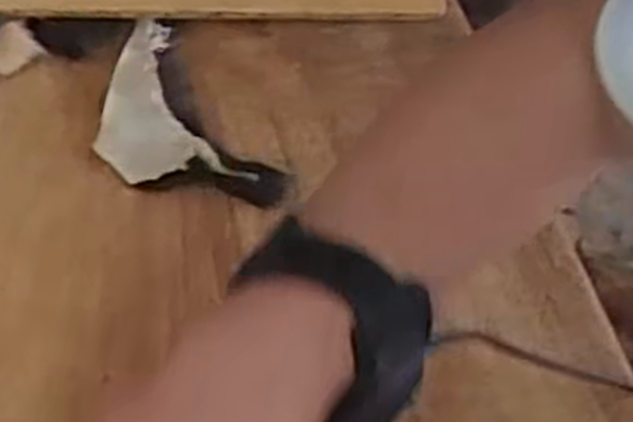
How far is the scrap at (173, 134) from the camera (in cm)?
66.5
